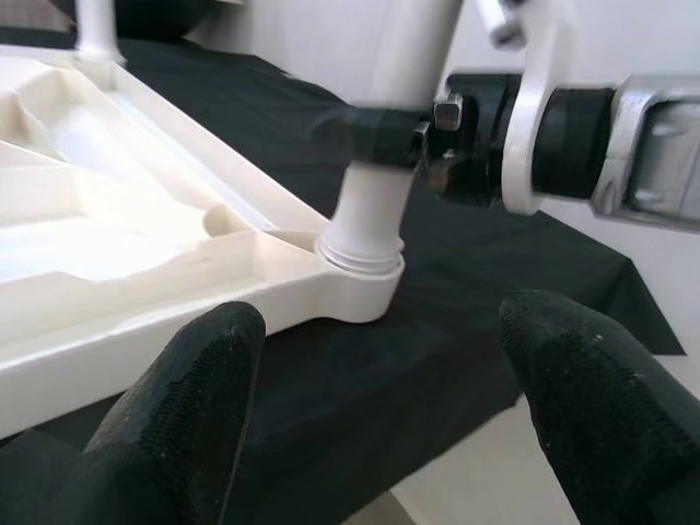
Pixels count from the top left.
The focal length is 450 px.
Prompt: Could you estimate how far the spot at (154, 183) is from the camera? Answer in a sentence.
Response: That's 0.347 metres.

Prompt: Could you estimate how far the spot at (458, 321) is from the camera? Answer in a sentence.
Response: That's 0.302 metres.

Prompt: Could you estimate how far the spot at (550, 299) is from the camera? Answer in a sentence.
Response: That's 0.089 metres.

